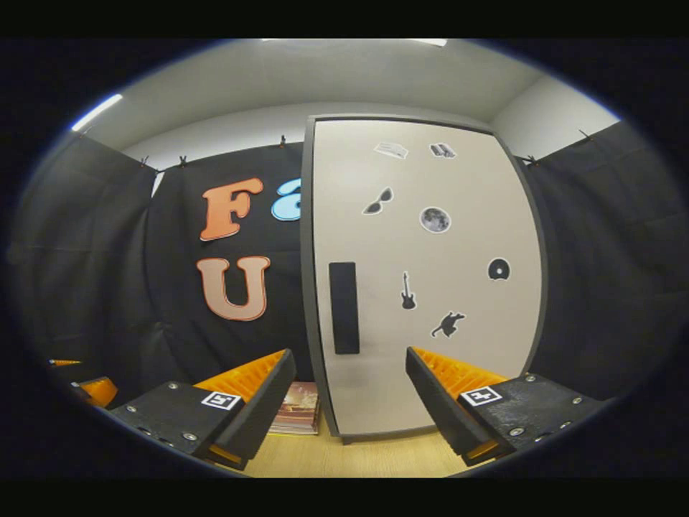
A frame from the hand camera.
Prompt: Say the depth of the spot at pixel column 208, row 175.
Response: Approximately 74.1cm.

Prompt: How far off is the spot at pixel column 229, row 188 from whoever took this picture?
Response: 78.6cm or so.

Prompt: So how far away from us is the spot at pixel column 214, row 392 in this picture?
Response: 6.4cm, roughly.

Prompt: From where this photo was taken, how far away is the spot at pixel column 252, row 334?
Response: Estimated at 75.9cm.

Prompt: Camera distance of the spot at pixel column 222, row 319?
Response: The spot at pixel column 222, row 319 sits about 73.7cm away.

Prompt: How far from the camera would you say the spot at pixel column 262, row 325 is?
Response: About 76.9cm from the camera.

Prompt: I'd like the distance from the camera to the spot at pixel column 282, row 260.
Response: Maybe 81.0cm.

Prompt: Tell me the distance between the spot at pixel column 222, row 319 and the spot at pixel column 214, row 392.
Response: Straight line: 82.4cm.

